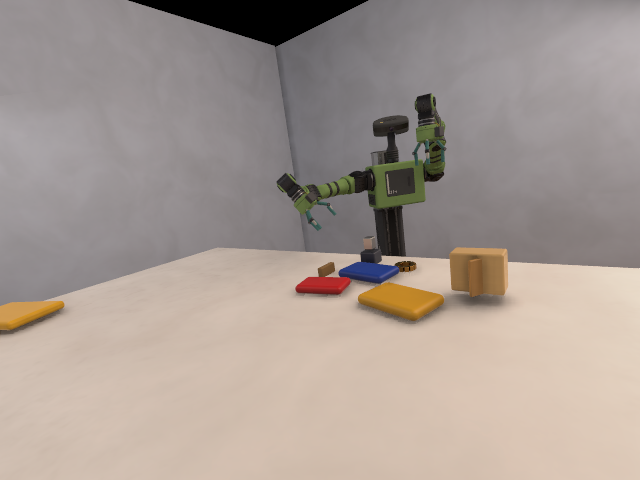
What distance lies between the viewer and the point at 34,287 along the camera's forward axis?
6.699 feet

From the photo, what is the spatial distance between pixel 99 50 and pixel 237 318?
8.197ft

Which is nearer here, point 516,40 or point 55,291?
point 55,291

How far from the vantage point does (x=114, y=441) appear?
1.637ft

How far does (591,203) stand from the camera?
2340 millimetres

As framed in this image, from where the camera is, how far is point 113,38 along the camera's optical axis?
2370 mm

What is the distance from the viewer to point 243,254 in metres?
1.71

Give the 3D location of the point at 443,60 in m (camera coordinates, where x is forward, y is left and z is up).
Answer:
(2.689, -1.029, 1.495)

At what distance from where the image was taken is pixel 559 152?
2.38m

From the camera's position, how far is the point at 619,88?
211.5 cm

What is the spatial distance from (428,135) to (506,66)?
1.83 metres

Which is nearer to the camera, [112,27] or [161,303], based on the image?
[161,303]

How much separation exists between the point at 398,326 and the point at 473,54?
2.68 metres

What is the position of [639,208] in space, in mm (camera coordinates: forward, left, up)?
(2195, -2172, 214)

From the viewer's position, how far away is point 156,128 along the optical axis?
2.62 metres

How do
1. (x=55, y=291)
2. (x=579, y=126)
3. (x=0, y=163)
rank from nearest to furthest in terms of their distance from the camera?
(x=0, y=163) < (x=55, y=291) < (x=579, y=126)

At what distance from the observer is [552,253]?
2.56m

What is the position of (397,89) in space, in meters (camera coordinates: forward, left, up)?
(2.971, -0.713, 1.385)

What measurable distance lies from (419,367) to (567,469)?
0.24 meters

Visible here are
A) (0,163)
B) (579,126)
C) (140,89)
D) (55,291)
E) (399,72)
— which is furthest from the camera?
(399,72)

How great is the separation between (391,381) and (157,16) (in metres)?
3.25

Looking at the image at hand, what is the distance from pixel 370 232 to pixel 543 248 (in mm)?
1554

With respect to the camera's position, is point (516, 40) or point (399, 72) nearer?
point (516, 40)
